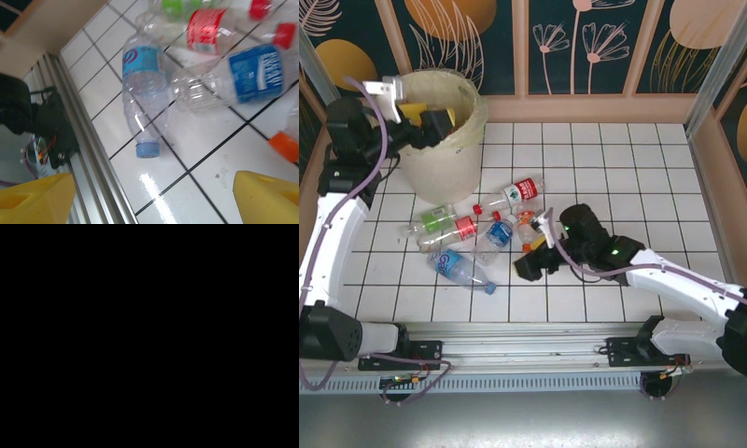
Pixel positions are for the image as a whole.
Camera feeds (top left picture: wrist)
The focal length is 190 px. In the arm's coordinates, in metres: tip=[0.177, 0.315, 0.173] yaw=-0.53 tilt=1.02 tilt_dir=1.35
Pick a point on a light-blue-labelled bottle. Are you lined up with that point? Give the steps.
Light-blue-labelled bottle: at (142, 84)
Spot straight below the gripper: (214, 197)
Error right in the picture ~ -0.060 m
Error up in the picture ~ 0.143 m
Picture right, in the arm's axes = (cos(yaw), sin(yaw)) = (cos(-0.53), sin(-0.53)) = (0.863, -0.506)
Picture up, in the arm's axes = (-sin(yaw), cos(yaw)) = (0.506, 0.863)
Move = error right * picture right + error up * picture up = -0.060 * (0.863, -0.506) + 0.143 * (0.506, 0.863) = (0.021, 0.154) m
New position = tip + move = (0.177, 0.315) + (0.021, 0.154) = (0.198, 0.469) m
Length of the move = sqrt(0.021**2 + 0.154**2) = 0.155 m
Lined up (within 0.02 m)? 0.155 >= 0.02, so no
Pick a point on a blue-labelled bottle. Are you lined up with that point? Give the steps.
Blue-labelled bottle: at (229, 81)
Spot straight below the gripper: (214, 197)
Error right in the picture ~ 0.047 m
Error up in the picture ~ 0.113 m
Picture right, in the arm's axes = (cos(yaw), sin(yaw)) = (cos(-0.53), sin(-0.53)) = (0.863, -0.506)
Picture up, in the arm's axes = (-sin(yaw), cos(yaw)) = (0.506, 0.863)
Move = error right * picture right + error up * picture up = 0.047 * (0.863, -0.506) + 0.113 * (0.506, 0.863) = (0.098, 0.074) m
New position = tip + move = (0.177, 0.315) + (0.098, 0.074) = (0.275, 0.389) m
Length of the move = sqrt(0.098**2 + 0.074**2) = 0.123 m
Lined up (within 0.02 m)? 0.123 >= 0.02, so no
